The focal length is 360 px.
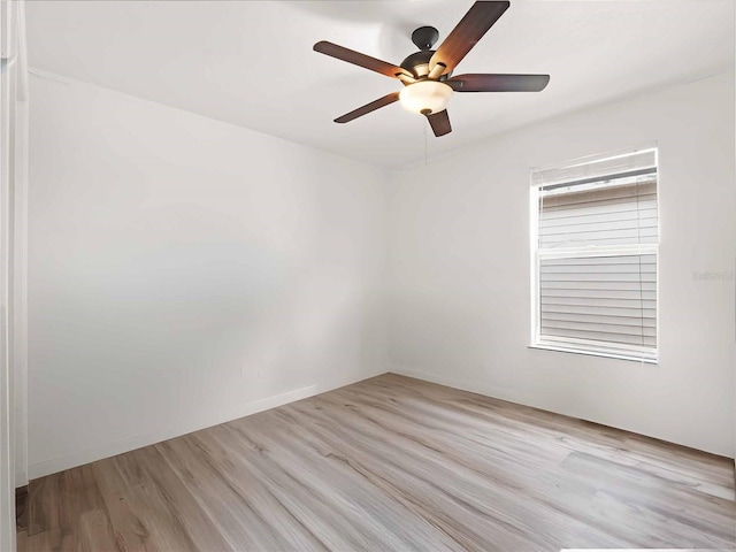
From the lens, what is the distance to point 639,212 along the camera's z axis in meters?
2.81

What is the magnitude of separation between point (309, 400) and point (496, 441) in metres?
1.77

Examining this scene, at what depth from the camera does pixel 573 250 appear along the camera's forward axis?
3.15m

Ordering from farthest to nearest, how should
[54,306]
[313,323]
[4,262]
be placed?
[313,323]
[54,306]
[4,262]

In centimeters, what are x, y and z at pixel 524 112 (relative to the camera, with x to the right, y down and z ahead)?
(130, -135, 299)

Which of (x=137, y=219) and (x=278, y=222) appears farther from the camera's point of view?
(x=278, y=222)

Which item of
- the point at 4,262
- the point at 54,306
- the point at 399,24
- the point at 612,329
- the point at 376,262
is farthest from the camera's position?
the point at 376,262

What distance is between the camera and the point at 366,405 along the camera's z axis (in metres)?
3.45

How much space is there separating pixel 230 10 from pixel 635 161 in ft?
9.70

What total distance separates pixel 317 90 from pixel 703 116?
8.73ft

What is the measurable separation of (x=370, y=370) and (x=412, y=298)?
39.7 inches

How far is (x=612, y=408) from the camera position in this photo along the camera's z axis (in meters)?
2.86

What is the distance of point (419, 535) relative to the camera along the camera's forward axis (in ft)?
5.77

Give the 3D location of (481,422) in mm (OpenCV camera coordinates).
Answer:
(943, 1221, 3016)

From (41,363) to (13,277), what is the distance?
1.96 feet

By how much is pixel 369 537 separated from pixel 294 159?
3131 mm

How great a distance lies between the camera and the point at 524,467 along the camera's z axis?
2334 mm

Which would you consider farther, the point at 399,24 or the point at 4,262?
the point at 399,24

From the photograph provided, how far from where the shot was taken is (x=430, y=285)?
4172 mm

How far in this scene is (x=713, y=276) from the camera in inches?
96.3

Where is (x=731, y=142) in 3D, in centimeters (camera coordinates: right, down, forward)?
(238, -88, 237)

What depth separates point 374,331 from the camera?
14.5ft

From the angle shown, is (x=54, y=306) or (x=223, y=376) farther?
(x=223, y=376)
